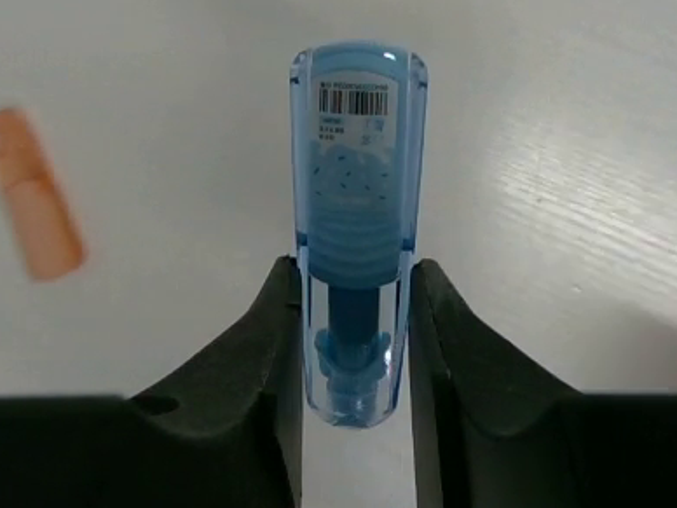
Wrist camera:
longest dimension the orange-tipped highlighter
No need to be exact. Answer: approx. 9 cm
